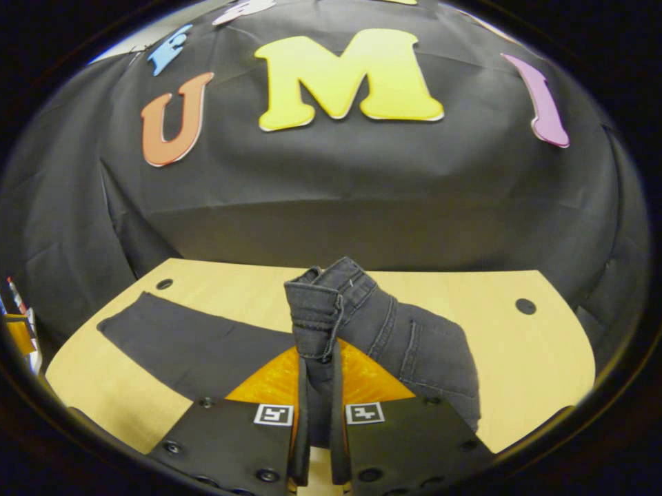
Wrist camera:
The camera is separated from the spot at (x=458, y=207) by 42.8 centimeters.
The 3D distance between the spot at (x=268, y=123) and the spot at (x=338, y=249) comes to 36.4 centimeters.
In terms of distance to the camera, between the spot at (x=268, y=123) and the spot at (x=355, y=246) the larger belongs to the spot at (x=355, y=246).
